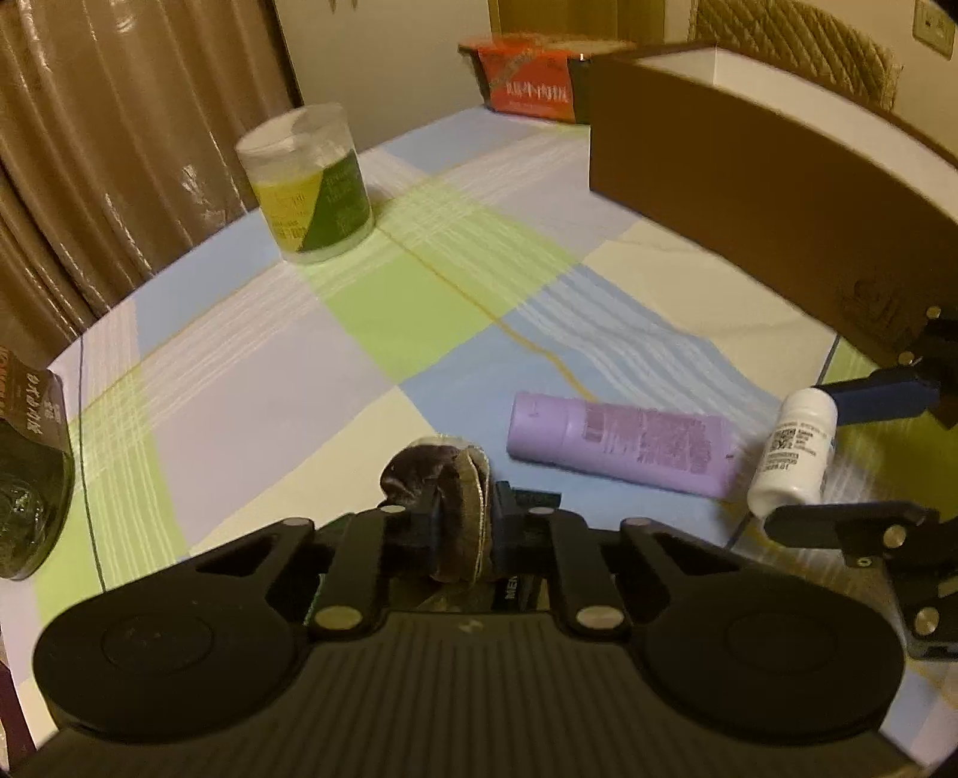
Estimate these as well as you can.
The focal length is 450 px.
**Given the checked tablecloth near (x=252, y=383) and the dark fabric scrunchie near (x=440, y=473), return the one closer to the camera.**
The dark fabric scrunchie.

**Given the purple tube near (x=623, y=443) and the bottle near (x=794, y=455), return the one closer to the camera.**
The bottle.

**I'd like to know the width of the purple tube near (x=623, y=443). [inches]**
1.3 in.

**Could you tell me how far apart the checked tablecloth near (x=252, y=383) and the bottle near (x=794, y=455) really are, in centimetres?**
27.0 cm.

